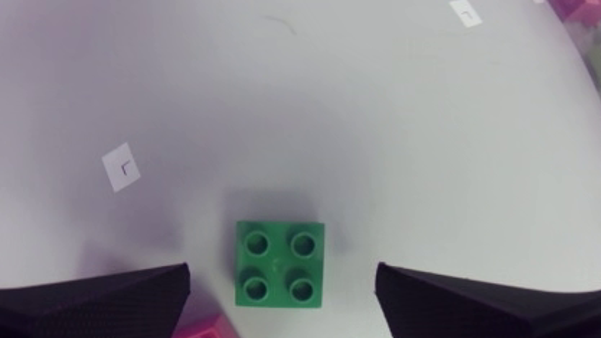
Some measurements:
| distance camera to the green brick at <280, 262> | 113 millimetres |
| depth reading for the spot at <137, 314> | 68 millimetres |
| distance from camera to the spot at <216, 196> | 133 millimetres |
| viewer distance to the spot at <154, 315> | 78 millimetres |
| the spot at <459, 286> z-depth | 66 millimetres |
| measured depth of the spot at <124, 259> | 126 millimetres |
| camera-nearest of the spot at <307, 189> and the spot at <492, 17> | The spot at <307, 189> |
